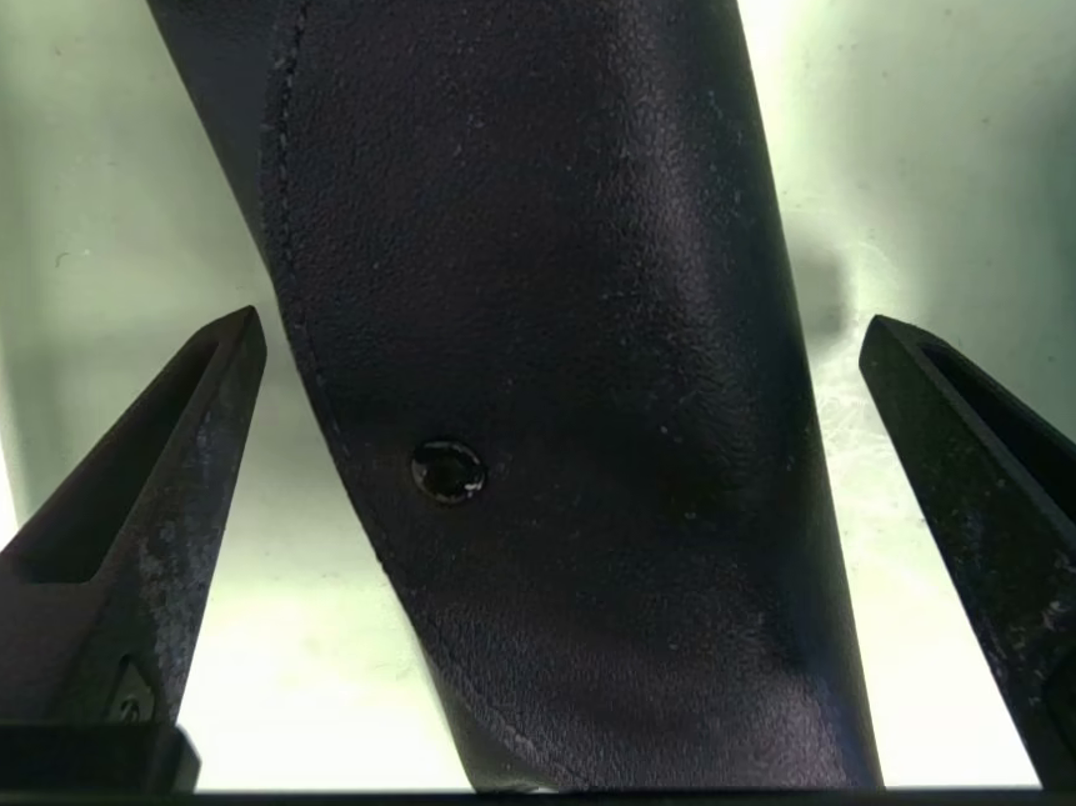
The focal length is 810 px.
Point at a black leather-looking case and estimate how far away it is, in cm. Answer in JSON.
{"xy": [468, 76], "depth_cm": 9.1}
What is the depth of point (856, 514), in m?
0.15
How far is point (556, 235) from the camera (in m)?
0.10
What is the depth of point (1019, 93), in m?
0.13
